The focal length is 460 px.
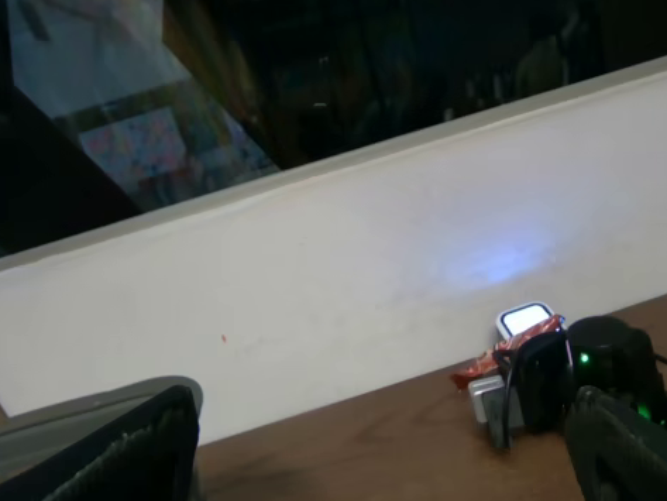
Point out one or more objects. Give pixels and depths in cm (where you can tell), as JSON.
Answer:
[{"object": "dark window", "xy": [349, 67]}, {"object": "white wall", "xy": [349, 280], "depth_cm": 69.7}]

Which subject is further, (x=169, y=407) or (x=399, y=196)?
(x=399, y=196)

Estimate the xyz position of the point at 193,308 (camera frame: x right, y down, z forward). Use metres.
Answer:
(-0.205, 0.086, 0.703)

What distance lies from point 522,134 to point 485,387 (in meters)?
0.369

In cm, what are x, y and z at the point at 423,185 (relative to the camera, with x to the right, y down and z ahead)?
(13.3, -9.5, 66.1)

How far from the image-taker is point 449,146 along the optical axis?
0.648m

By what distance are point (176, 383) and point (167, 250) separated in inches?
13.03

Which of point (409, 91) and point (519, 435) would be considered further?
point (409, 91)

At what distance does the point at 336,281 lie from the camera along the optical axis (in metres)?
0.697

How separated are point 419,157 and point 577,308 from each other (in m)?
0.368

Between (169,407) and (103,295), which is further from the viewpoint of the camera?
(103,295)

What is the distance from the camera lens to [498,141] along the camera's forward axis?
25.46 inches

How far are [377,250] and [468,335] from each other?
0.210 meters

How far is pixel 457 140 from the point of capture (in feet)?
2.119

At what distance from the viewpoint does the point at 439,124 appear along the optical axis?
662 millimetres

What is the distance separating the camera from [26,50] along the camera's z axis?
62.9 cm

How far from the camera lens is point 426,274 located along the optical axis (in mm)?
697

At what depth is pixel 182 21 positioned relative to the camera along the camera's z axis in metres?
0.618
